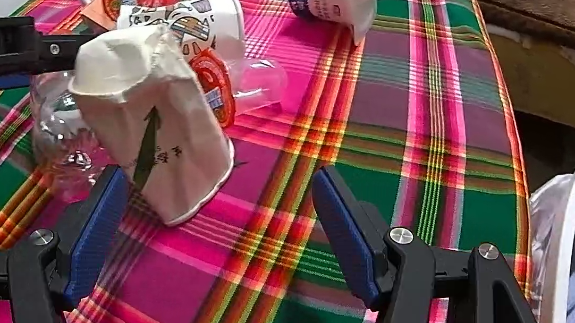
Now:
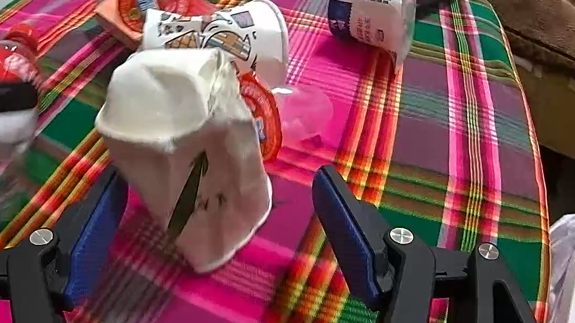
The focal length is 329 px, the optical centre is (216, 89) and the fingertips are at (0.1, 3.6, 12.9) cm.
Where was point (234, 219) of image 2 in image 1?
[192, 172]
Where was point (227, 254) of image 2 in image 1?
[193, 207]
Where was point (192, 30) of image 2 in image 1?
[157, 18]
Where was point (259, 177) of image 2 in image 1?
[210, 133]
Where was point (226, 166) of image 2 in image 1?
[175, 119]
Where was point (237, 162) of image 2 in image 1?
[184, 115]
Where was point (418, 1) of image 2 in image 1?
out of view
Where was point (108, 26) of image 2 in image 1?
[95, 27]
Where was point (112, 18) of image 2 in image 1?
[99, 20]
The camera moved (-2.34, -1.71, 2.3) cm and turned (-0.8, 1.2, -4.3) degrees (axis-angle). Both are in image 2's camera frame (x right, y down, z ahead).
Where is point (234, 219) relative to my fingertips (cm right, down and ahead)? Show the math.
Match in image 1: (192, 172)
Lens distortion: small
Corrected for the turn = (192, 172) rotated by (0.8, -1.2, 4.3) degrees = (179, 165)
Parallax in x = 179 - 234 = -55 px
Pixels from centre = 179 - 216 = -37 px
Depth = (focal length * move right - pixels from centre * move ahead) / parallax = (329 * (-2.34) - (-37) * 2.3) / (-55) = (-769.86 - (-85.1)) / (-55) = -684.76 / (-55) = 12.5 cm
Right of the camera ≈ 0.7 cm
Down from the camera ≈ 5.2 cm
From the fingertips = (right, down, depth) - fingertips = (0.7, 5.2, 12.5) - (0.1, 3.6, 12.9) = (0.6, 1.6, -0.4) cm
If I closed now, would that point be between the fingertips? maybe
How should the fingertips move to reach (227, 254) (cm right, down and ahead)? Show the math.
Match in image 1: (193, 207)
Lens distortion: too large to triangulate
Depth by eye ≈ 12.9 cm
Right of the camera ≈ 0.5 cm
Down from the camera ≈ 7.1 cm
From the fingertips = (right, down, depth) - fingertips = (0.5, 7.1, 12.9) - (0.1, 3.6, 12.9) = (0.4, 3.5, 0.0) cm
If I closed now, would that point be between the fingertips? no
